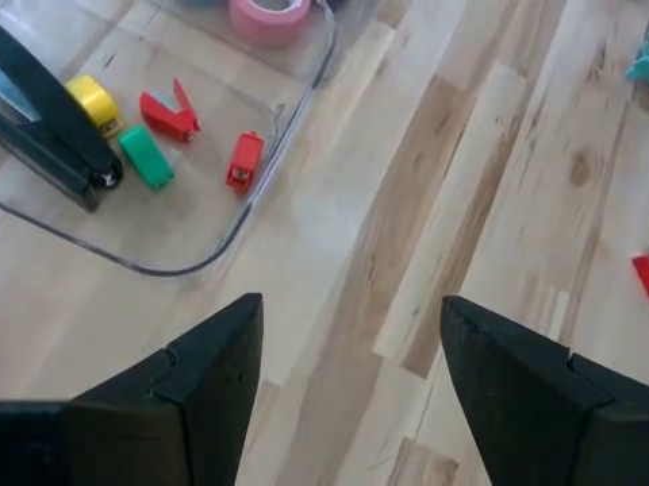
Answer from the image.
Would the yellow roll need to be nudged right or left to be horizontally centred in the image?
right
For the black stapler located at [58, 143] to end up at the tape, does it shift right or left?
right
In the image, should the tape move up or down to reach the black stapler?
down
would the gripper's fingertips end up short of the tape after going 0.5 metres forward?
no
fingertips past the yellow roll after moving the gripper 0.12 metres forward?
no
